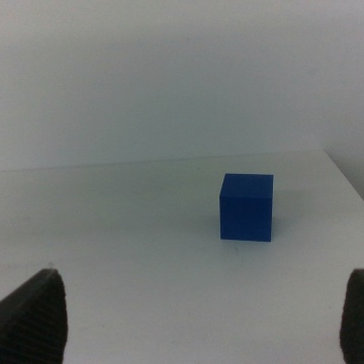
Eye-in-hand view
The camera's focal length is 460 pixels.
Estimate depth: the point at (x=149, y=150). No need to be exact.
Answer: 26 inches or so.
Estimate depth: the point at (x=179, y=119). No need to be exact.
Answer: 25 inches or so.
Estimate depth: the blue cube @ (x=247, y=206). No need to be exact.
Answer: 17 inches or so.
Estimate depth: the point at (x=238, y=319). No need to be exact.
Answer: 14 inches or so.
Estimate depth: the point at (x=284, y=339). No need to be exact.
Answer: 13 inches or so.
